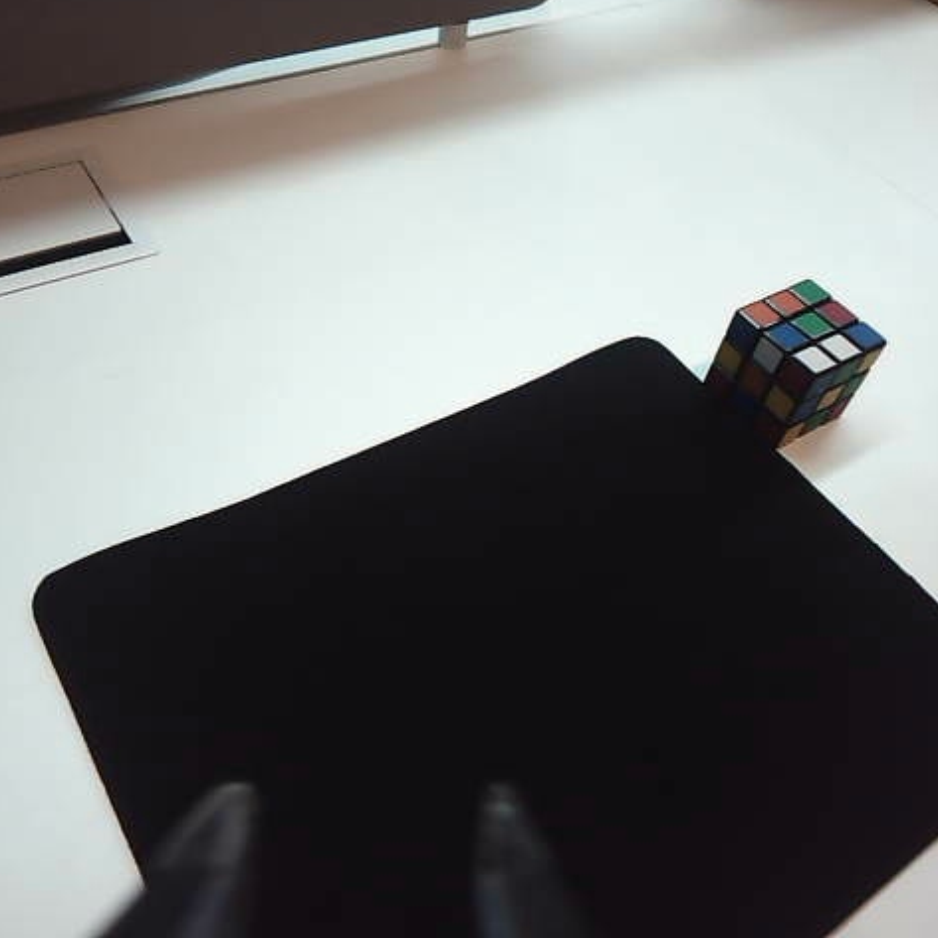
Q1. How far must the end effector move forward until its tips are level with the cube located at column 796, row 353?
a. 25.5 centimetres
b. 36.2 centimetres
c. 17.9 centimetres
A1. b

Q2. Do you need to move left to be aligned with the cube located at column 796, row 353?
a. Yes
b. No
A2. b

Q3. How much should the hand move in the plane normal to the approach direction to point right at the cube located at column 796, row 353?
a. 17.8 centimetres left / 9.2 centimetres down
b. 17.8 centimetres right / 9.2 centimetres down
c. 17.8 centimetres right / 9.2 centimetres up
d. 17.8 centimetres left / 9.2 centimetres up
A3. b

